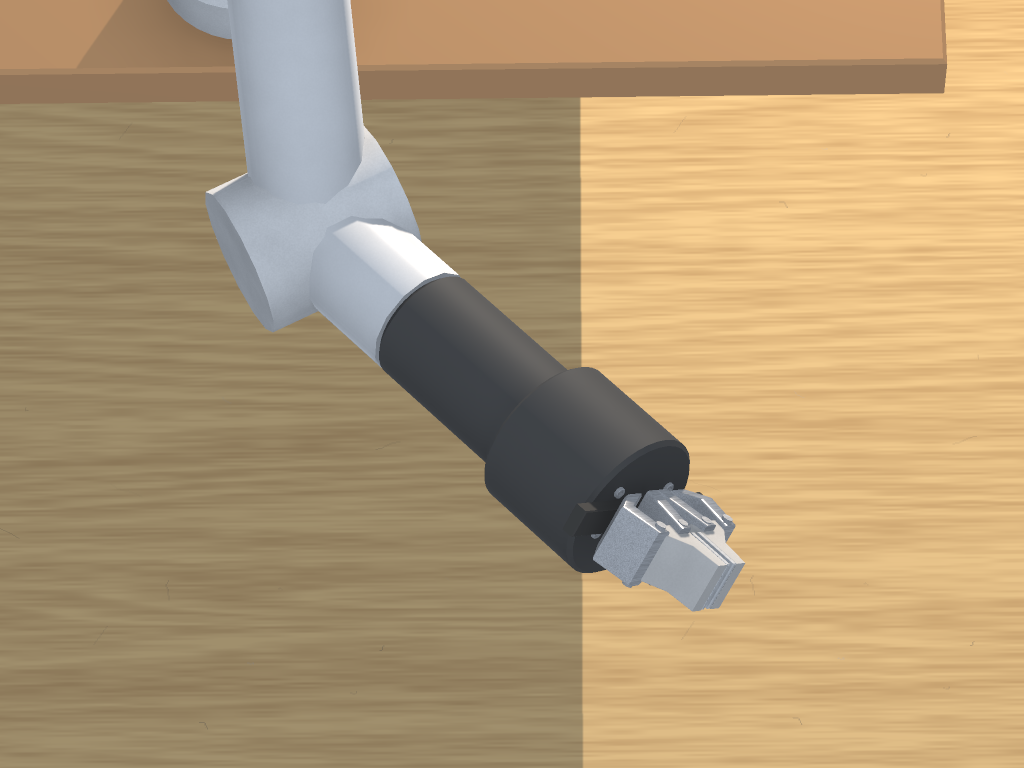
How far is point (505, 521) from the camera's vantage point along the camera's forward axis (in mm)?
2784

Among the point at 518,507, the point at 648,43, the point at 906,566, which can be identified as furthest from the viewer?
the point at 906,566

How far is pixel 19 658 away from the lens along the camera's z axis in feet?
9.025

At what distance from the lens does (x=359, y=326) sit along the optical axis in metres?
1.903

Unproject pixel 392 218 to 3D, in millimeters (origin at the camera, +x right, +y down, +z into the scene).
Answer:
(-50, -70, 1922)

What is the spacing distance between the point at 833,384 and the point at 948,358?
74mm

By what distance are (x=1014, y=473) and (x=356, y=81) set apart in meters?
0.968

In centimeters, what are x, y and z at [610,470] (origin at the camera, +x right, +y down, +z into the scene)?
(3.9, 3.5, 182.3)

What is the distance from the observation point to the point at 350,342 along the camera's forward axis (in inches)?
112.00

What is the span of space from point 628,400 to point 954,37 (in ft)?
3.704

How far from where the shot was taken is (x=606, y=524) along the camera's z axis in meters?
1.830

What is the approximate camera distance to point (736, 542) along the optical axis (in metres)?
2.773

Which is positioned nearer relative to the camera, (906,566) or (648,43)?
(648,43)

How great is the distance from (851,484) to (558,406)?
967mm

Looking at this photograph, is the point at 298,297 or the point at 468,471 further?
the point at 468,471

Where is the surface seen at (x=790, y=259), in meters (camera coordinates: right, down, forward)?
(0.175, -0.078, 2.864)

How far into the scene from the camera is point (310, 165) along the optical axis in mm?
1907

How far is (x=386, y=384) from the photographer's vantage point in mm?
2830

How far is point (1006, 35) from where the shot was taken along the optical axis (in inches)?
115.57

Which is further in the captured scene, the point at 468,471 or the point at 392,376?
the point at 468,471

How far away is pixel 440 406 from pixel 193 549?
3.021ft

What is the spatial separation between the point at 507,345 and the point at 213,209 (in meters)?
0.154

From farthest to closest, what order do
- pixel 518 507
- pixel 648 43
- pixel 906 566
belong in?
pixel 906 566 > pixel 648 43 > pixel 518 507
